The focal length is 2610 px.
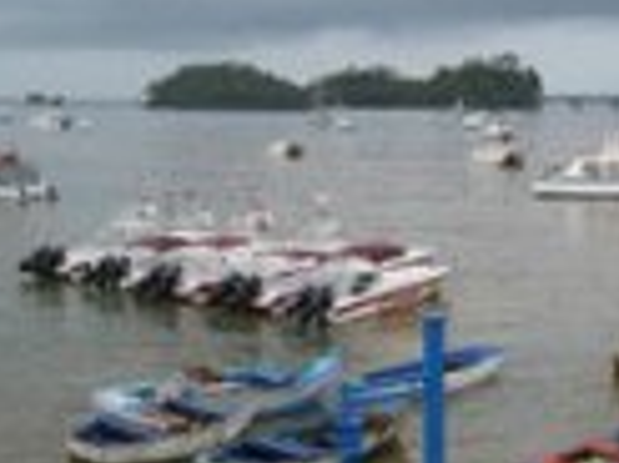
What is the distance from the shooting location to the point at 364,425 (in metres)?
43.8

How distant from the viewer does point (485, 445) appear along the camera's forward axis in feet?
154

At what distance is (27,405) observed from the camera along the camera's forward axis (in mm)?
50423

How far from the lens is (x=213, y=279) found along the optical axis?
71587mm

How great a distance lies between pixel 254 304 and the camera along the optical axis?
69.5 m
